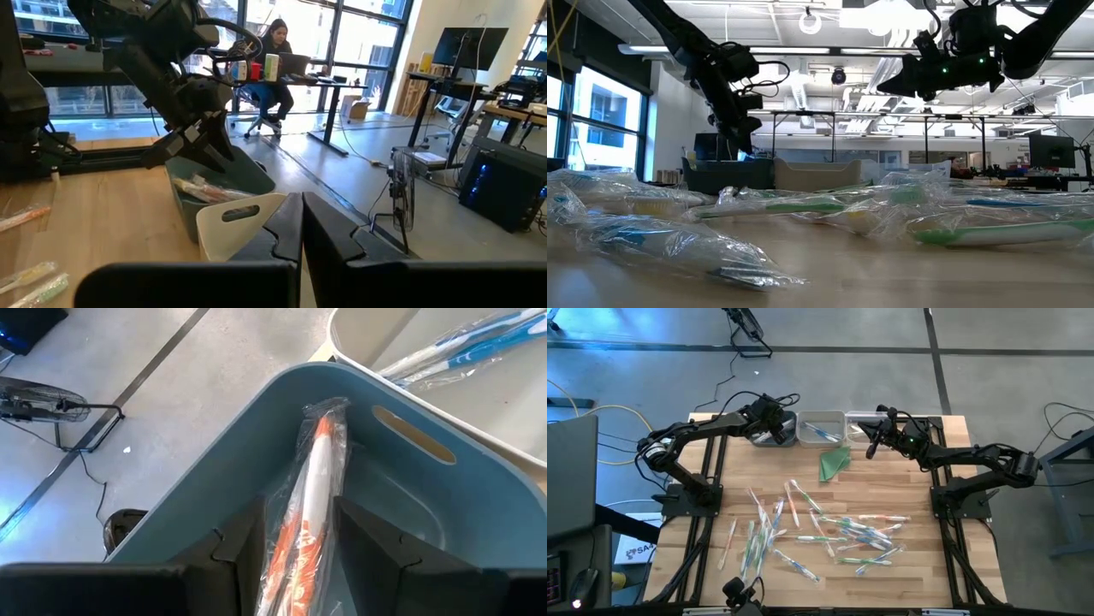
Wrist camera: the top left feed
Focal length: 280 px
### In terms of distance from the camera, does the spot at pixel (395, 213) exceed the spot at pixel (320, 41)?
nope

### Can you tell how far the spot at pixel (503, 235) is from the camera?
2.08 meters

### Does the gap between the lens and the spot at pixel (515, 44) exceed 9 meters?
nope

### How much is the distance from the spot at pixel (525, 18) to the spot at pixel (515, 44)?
0.37 meters

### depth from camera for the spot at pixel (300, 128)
3.76 meters

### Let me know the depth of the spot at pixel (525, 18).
3.78 meters

